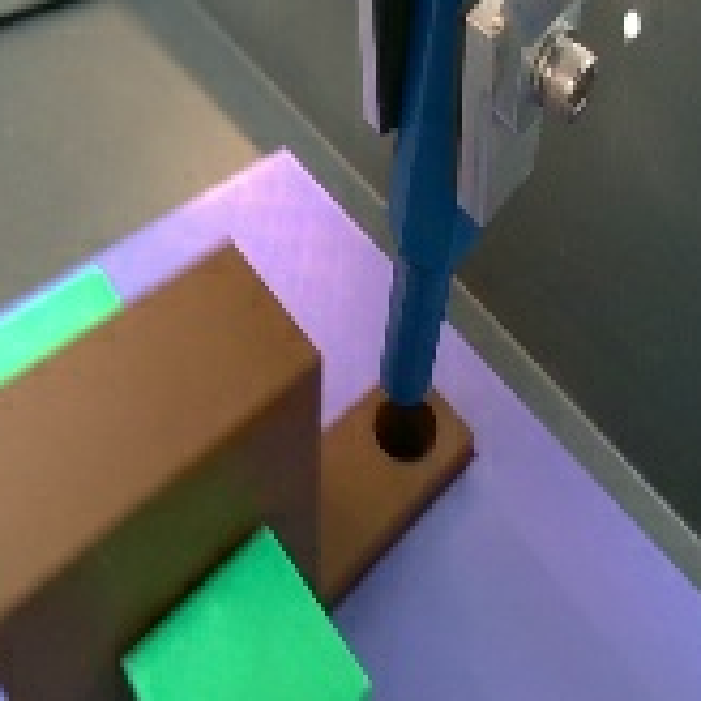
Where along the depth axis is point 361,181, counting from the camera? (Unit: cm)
35.9 cm.
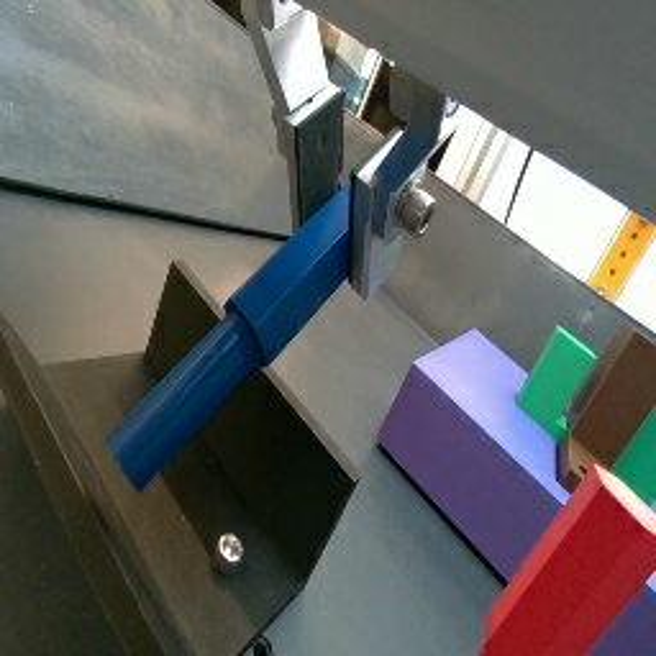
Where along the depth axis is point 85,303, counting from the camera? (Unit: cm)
22.3 cm.
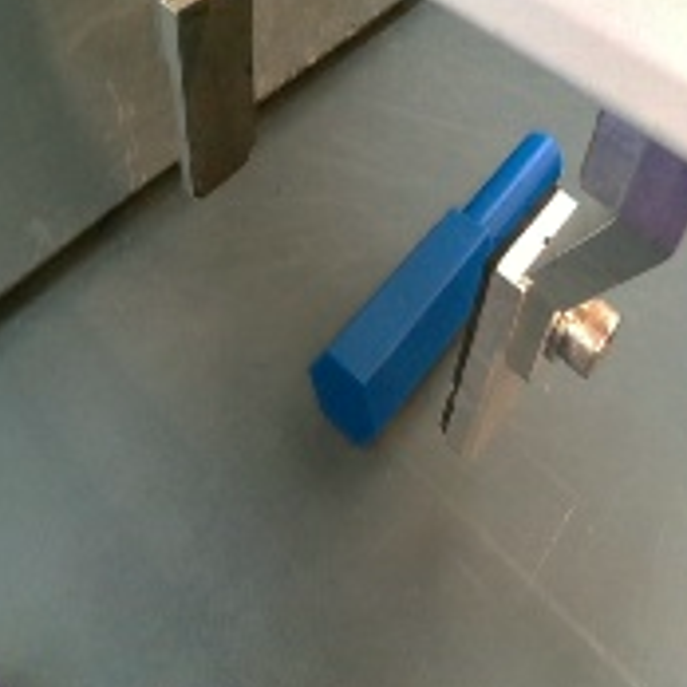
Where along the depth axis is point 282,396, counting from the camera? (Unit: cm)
16.7 cm.
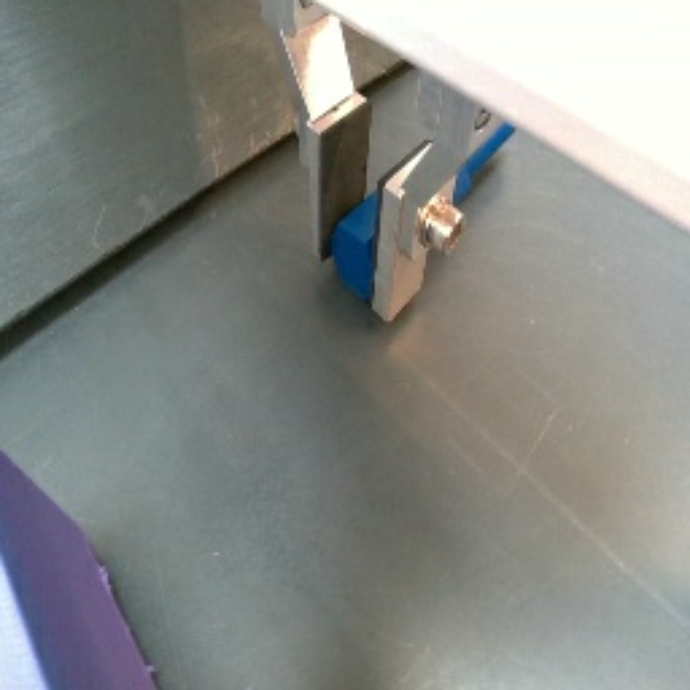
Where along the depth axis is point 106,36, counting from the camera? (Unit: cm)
15.6 cm.
